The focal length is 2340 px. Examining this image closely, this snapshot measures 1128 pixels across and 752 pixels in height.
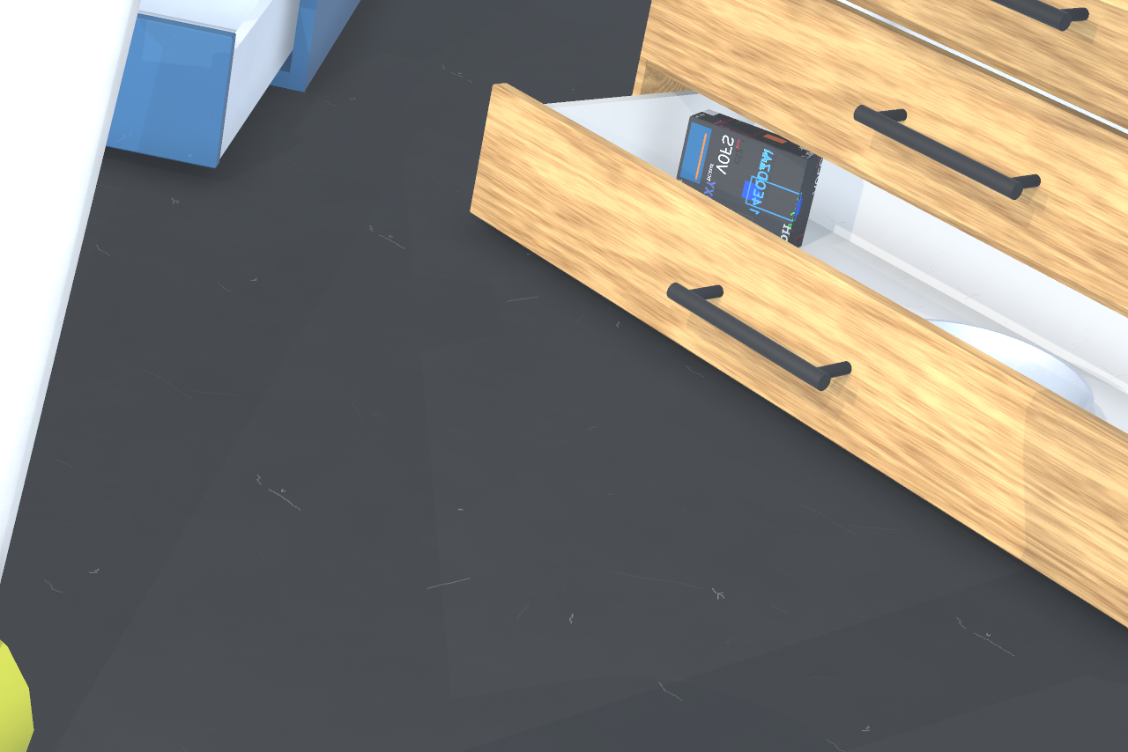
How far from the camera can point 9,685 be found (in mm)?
780

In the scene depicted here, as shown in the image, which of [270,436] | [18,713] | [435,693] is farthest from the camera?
[270,436]

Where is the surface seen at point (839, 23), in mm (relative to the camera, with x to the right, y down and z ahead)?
(179, -229, 1519)

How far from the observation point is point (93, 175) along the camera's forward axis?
670 millimetres

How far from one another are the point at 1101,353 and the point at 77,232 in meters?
1.008

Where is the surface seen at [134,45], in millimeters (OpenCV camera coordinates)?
(-286, -221, 1561)

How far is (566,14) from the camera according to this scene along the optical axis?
2138mm

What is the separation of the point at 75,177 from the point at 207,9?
1236 mm

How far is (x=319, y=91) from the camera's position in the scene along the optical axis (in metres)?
1.821

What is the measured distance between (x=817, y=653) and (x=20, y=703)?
0.508m

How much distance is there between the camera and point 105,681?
104.7 centimetres

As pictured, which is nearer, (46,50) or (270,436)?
(46,50)

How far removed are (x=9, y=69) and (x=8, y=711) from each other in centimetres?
24.7

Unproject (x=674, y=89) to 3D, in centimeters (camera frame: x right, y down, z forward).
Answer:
(8.1, -20.9, 170.8)

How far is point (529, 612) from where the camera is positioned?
1.169 m

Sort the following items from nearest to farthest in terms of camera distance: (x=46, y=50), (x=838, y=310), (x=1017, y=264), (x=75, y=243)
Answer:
(x=46, y=50), (x=75, y=243), (x=838, y=310), (x=1017, y=264)

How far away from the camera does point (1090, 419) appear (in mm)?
1254

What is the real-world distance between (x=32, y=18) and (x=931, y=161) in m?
0.933

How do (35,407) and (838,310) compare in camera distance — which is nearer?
(35,407)

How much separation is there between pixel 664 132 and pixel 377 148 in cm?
21.3

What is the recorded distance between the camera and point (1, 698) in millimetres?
775

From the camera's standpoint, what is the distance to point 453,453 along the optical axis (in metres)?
1.309
